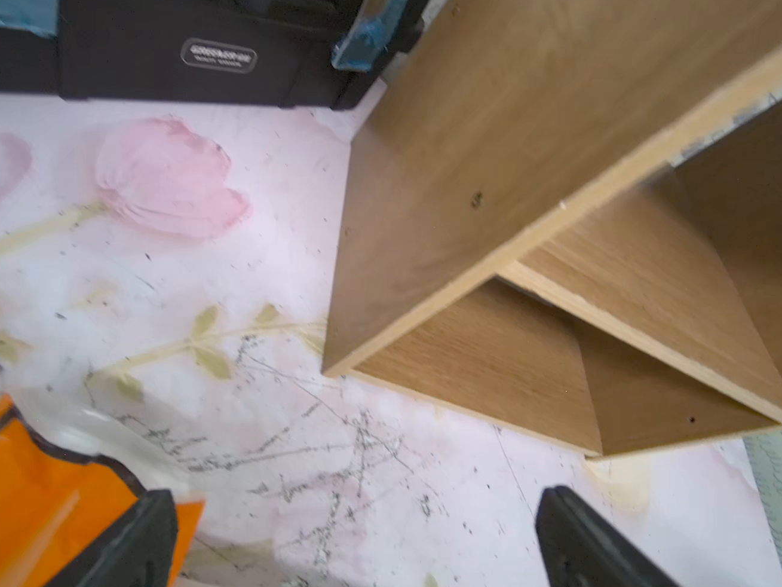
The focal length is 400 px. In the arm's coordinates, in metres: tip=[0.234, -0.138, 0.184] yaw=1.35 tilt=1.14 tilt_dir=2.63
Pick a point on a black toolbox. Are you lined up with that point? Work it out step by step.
Black toolbox: at (191, 17)
Spot straight below the gripper: (191, 544)
Error right in the picture ≈ -0.082 m
Error up in the picture ≈ 0.283 m
Picture right, in the arm's axes = (cos(yaw), sin(yaw)) = (cos(1.35), sin(1.35)) = (0.219, 0.976)
Picture up, in the arm's axes = (-sin(yaw), cos(yaw)) = (-0.976, 0.219)
Move = error right × picture right + error up × picture up = -0.082 × (0.219, 0.976) + 0.283 × (-0.976, 0.219) = (-0.294, -0.018) m
Target = tip + move = (0.234, -0.138) + (-0.294, -0.018) = (-0.060, -0.156) m
Length of the move = √((-0.294)² + (-0.018)²) = 0.295 m
Lined up (within 0.02 m)? 0.295 ≥ 0.02, so no
